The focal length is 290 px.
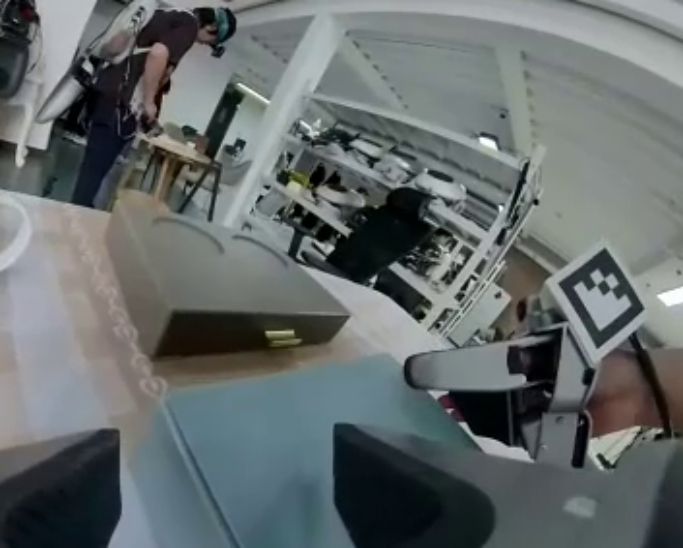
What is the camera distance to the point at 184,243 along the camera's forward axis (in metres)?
0.24

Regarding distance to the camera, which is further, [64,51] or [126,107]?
[64,51]

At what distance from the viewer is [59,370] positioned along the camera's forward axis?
0.11 m

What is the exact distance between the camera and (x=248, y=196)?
265.7 centimetres

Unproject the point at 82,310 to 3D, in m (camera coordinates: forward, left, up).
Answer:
(0.151, 0.182, -0.026)

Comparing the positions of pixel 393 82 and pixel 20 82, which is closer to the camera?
pixel 20 82

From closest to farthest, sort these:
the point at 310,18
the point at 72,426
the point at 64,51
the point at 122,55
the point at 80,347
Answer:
the point at 72,426, the point at 80,347, the point at 122,55, the point at 64,51, the point at 310,18

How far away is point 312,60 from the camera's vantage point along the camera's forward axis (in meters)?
2.36

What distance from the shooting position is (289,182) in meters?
2.44

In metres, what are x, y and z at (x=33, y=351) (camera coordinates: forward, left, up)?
(0.102, 0.172, -0.046)

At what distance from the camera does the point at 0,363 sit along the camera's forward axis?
0.263ft

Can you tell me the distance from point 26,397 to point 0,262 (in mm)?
95

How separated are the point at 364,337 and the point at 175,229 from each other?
32.7 cm

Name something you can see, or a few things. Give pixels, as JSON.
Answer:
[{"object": "folder", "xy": [271, 529]}]

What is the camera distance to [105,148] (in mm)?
1042

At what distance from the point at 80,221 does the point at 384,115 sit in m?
2.11

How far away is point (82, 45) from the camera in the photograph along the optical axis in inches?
97.97

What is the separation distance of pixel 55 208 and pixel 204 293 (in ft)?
0.79
